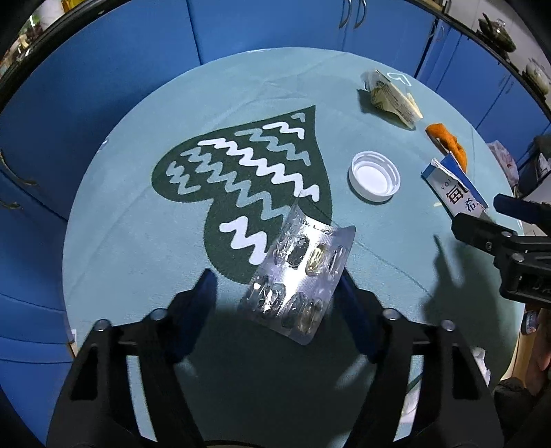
**Question:** Is the camera closer to the surface at (242, 57) than to the blister pack seen at (300, 279)?
A: Yes
B: No
**Answer:** B

**Question:** Q: distance between the surface at (401, 93) and the blister pack seen at (300, 279)?
A: 30.9 centimetres
B: 19.5 centimetres
**Answer:** B

**Question:** Which is further into the scene, the surface at (210, 339) or the bench seen at (138, 241)?
A: the surface at (210, 339)
B: the bench seen at (138, 241)
**Answer:** B

